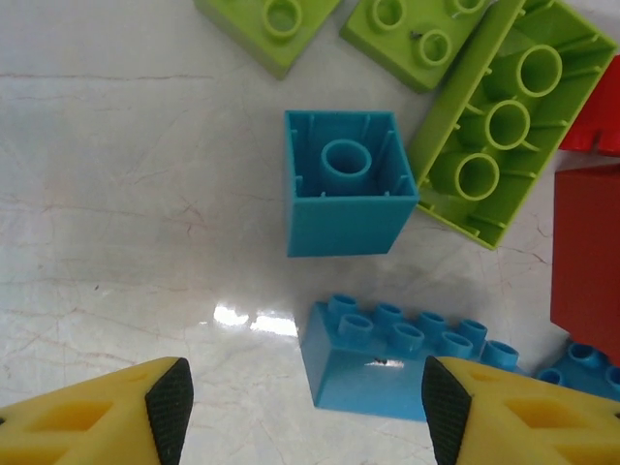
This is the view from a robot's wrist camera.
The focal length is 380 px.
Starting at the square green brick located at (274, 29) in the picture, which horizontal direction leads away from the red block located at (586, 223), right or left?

Left

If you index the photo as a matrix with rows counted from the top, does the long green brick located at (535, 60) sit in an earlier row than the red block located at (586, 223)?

Yes

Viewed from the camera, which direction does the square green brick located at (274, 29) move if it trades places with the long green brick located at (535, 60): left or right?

Right

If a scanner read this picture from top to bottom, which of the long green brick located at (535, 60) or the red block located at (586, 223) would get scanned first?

The long green brick

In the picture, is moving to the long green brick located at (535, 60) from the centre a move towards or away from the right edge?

Towards

